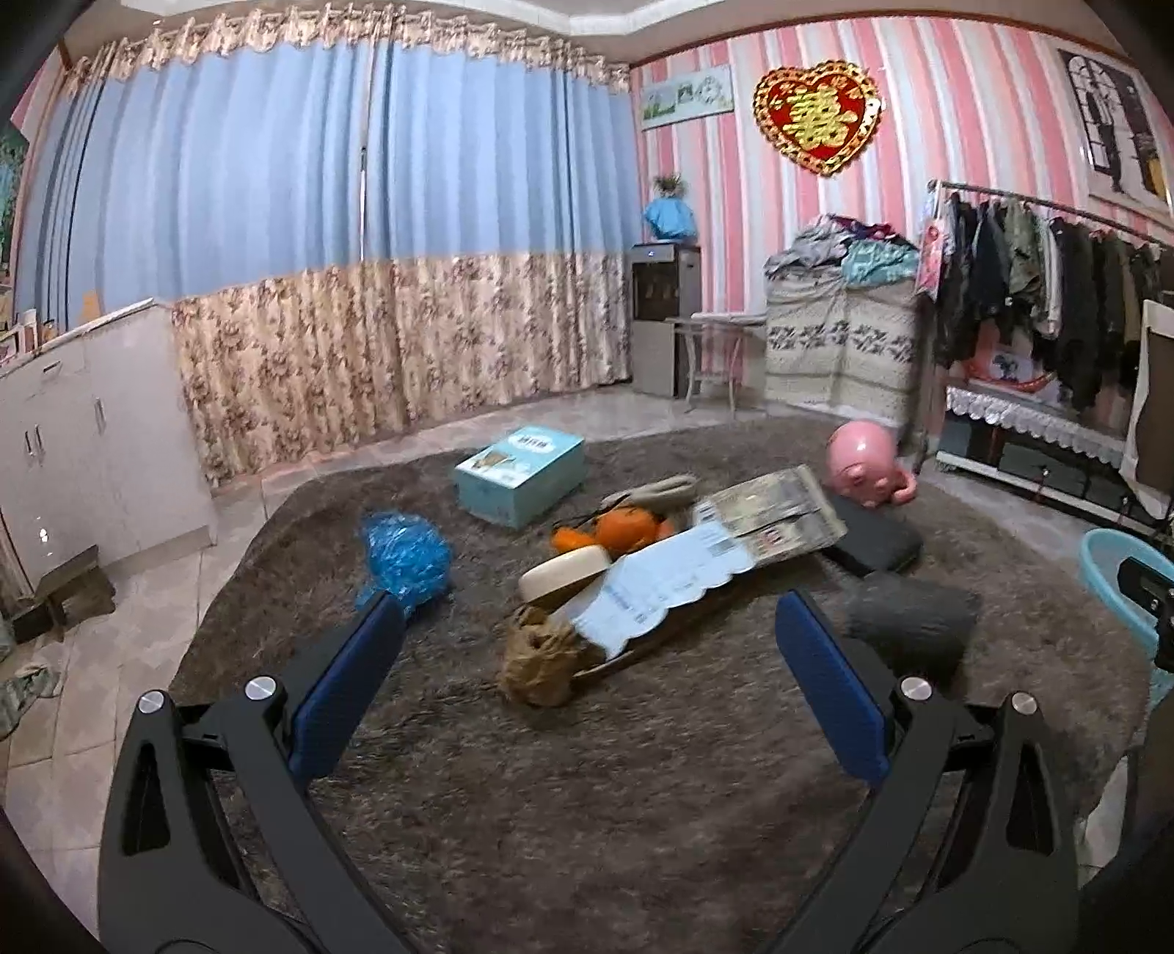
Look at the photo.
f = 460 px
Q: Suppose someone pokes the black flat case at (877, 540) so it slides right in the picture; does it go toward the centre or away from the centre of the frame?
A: away from the centre
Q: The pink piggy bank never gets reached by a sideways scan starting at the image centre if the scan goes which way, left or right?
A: left
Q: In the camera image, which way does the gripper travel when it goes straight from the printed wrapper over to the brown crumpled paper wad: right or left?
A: left
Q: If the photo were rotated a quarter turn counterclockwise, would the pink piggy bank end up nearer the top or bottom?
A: top
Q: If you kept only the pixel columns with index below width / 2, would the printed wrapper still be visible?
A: no
